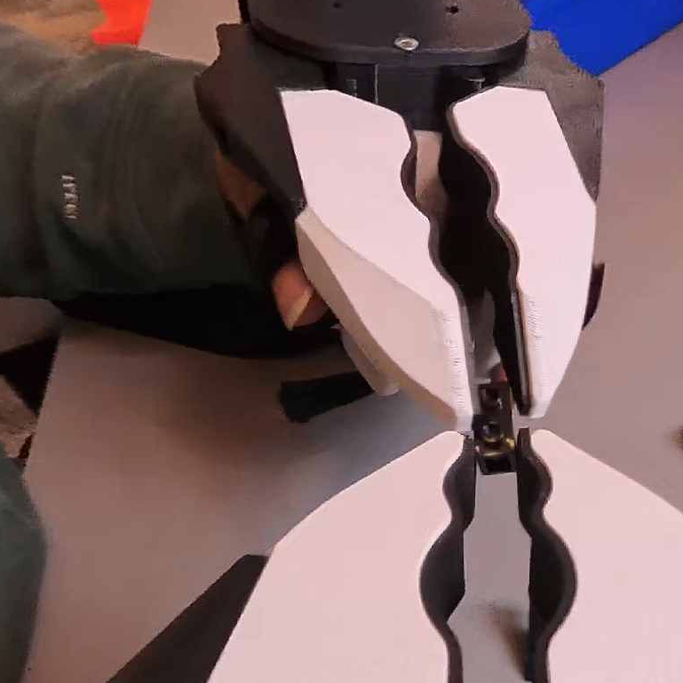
further back: the spot at x=321, y=54 or the tiny black brick at x=495, y=450 - The spot at x=321, y=54
spatial distance the tiny black brick at x=495, y=450 to the spot at x=138, y=4 - 224.3 centimetres
the spot at x=142, y=369 range from camera - 35.3 centimetres
front-most of the spot at x=678, y=429, the spot at x=318, y=635 - The spot at x=318, y=635
the spot at x=584, y=81 depth (from camera) - 19.3 centimetres
the spot at x=665, y=278 z-depth - 30.4 centimetres
the spot at x=138, y=4 observed depth - 216.3 centimetres
